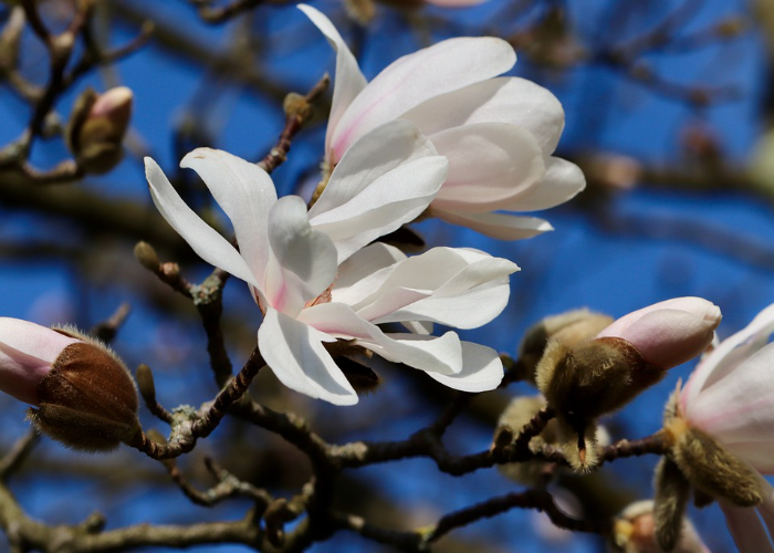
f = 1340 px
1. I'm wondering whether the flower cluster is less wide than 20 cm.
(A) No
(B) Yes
B
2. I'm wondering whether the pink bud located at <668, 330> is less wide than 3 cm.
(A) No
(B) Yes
B
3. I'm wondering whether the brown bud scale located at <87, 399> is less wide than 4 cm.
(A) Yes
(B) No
A
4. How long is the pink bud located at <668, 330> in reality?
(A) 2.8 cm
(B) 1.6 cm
A
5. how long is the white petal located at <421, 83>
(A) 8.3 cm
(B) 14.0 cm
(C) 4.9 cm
C
